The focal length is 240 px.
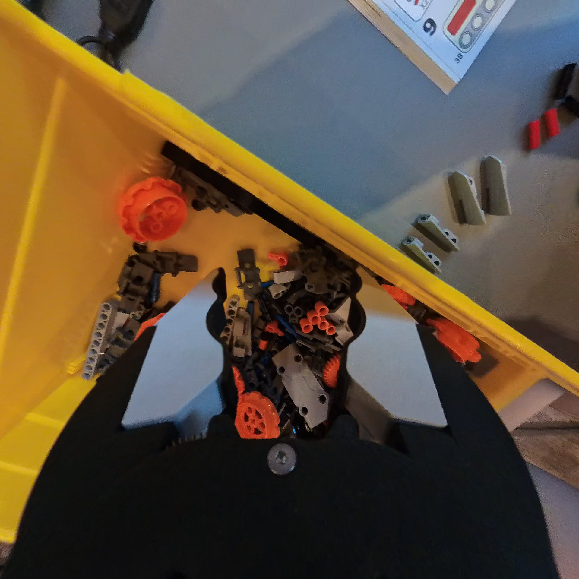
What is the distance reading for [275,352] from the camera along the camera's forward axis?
7.70 inches

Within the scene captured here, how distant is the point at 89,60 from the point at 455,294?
0.118 metres

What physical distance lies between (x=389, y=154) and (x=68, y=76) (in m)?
0.154

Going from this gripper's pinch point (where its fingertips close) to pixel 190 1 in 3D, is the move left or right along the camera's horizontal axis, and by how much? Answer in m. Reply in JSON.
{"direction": "left", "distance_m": 0.049}

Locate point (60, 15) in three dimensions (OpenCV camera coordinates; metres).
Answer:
(-0.115, -0.137, 0.122)

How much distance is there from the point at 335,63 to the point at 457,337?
0.582ft

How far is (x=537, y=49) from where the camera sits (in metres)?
0.135

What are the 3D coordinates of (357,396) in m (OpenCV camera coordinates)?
(0.019, 0.030, 0.069)

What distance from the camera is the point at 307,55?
13.3cm

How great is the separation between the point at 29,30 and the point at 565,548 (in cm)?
38.4

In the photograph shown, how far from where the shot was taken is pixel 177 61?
0.430ft

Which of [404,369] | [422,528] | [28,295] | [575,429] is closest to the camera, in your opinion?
[422,528]

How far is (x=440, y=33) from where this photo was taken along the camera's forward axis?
0.130 metres

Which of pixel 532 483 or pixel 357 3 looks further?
pixel 357 3

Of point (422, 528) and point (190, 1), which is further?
point (190, 1)

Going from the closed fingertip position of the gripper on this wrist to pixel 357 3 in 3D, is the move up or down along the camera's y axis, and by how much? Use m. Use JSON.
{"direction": "up", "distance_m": 0.132}

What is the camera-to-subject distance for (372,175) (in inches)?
6.22

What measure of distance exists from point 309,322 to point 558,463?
2251mm

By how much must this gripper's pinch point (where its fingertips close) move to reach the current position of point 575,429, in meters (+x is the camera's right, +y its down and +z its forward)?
(1.563, 0.778, 1.174)

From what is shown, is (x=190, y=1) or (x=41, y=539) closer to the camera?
(x=41, y=539)

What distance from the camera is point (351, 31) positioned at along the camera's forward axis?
13.0 cm

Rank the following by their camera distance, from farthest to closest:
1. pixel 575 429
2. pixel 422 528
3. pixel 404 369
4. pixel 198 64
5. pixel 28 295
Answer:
pixel 575 429, pixel 198 64, pixel 28 295, pixel 404 369, pixel 422 528

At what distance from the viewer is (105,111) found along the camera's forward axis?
0.090 meters

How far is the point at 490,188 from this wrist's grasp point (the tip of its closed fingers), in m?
0.144

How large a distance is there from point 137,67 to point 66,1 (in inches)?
1.47

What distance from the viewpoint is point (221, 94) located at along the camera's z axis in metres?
0.138

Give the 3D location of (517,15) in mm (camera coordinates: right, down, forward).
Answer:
(122, -146, 130)
